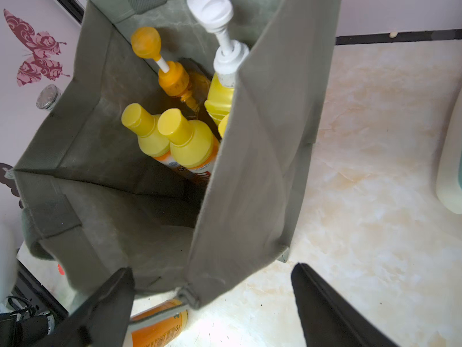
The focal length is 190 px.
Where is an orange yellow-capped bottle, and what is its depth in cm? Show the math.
Location: (194, 143)
Endpoints: (176, 160), (201, 121)
Size in pixels = sqrt((201 - 176)^2 + (160 - 121)^2) = 46 px
True size ≈ 4.9 cm
Distance from the camera = focal length * true size / size in pixels = 190 * 4.9 / 46 = 20.2 cm
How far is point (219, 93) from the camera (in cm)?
20.6
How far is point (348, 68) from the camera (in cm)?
38.8
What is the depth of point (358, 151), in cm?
33.5
